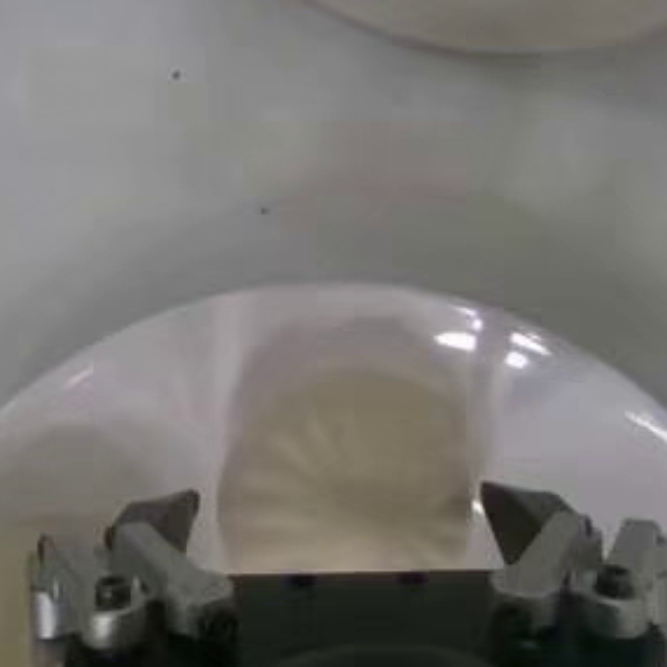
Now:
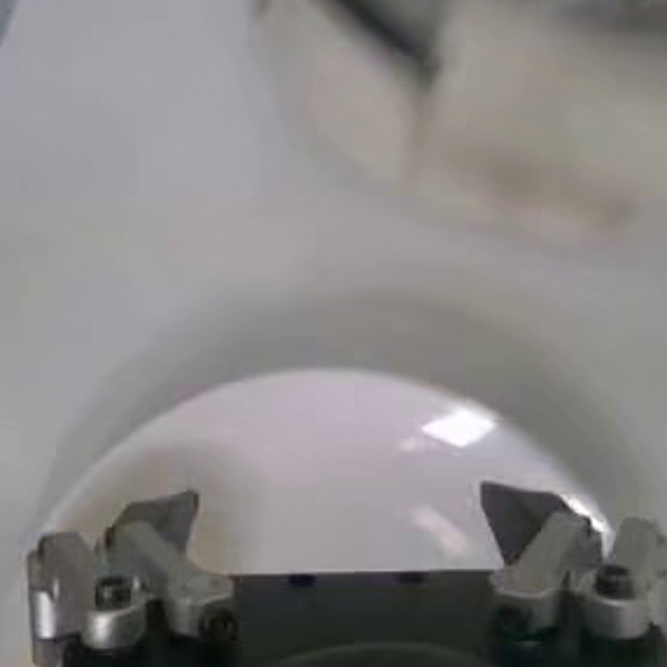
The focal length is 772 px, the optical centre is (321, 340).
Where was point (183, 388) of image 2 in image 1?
[81, 339]
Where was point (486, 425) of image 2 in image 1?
[528, 342]
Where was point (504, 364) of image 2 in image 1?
[543, 259]
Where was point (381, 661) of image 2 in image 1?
on the gripper
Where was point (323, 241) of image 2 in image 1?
[263, 111]
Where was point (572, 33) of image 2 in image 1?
out of view
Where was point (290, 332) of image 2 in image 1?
[229, 244]
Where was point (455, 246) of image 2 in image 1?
[454, 99]
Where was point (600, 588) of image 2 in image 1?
on the gripper
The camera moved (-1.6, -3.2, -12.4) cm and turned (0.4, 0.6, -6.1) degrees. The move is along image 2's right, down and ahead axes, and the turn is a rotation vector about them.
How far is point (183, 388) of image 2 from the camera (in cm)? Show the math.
In image 1: (81, 339)
Lens distortion: small
Corrected for the turn = (81, 339) rotated by (-0.4, -0.6, 6.1) degrees = (73, 318)
Disparity in x = 73 - 183 = -110 px
Pixels from centre = 73 - 321 = -248 px
Depth = (focal length * move right - pixels from centre * move ahead) / disparity = (772 * (-1.6) - (-248) * (-12.4)) / (-110) = (-1235.2 - 3075.2) / (-110) = -4310.4 / (-110) = 39.2 cm
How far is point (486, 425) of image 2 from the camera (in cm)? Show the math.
In image 1: (528, 342)
Lens distortion: small
Corrected for the turn = (528, 342) rotated by (-0.4, -0.6, 6.1) degrees = (518, 369)
Disparity in y = 369 - 425 = -56 px
Pixels from centre = 369 - 340 = 29 px
Depth = (focal length * move down - pixels from centre * move ahead) / disparity = (772 * (-3.2) - 29 * (-12.4)) / (-56) = (-2470.4 - (-359.6)) / (-56) = -2110.8 / (-56) = 37.7 cm
